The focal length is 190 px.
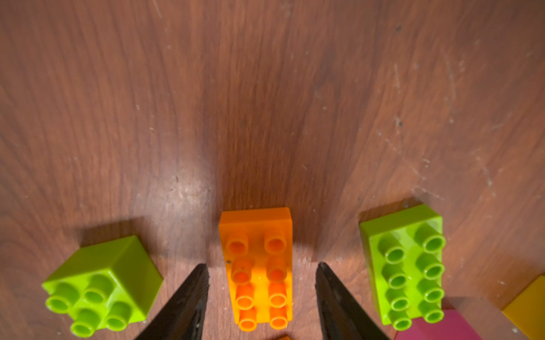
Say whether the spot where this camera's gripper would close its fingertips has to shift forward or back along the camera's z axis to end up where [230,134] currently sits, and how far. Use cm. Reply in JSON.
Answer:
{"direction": "back", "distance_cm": 1.8}

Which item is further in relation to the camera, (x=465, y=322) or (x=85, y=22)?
(x=465, y=322)

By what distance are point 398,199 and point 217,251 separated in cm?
9.2

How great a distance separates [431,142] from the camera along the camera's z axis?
0.264ft

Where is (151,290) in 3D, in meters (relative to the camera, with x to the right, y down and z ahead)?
(-0.056, 0.057, 0.095)

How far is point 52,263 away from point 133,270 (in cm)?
5.4

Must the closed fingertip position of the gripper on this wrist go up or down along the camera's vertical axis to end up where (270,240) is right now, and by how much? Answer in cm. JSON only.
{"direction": "up", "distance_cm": 2.3}

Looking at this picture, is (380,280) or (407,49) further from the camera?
(380,280)

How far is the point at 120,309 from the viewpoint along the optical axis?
82 mm

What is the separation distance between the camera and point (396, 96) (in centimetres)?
7.3

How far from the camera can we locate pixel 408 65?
70 millimetres

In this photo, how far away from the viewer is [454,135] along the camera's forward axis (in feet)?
0.261

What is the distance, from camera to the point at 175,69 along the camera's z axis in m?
0.069

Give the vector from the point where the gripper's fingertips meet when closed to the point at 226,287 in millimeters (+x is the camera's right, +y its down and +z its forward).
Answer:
(-22, 13, 13)

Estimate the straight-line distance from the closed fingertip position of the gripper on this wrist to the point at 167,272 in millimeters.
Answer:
54

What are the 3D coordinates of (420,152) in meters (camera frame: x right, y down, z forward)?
(0.067, -0.006, 0.082)

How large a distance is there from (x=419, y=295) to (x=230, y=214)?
0.349 feet

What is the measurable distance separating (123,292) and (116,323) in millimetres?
15

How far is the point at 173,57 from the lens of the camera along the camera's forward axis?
6.8 cm

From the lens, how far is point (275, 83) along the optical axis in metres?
0.071

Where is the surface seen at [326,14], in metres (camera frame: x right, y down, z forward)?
(0.021, -0.047, 0.064)

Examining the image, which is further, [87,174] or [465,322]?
[465,322]

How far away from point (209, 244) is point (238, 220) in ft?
0.095

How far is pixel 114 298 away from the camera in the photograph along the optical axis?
8.2cm

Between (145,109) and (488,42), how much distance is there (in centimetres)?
12.7
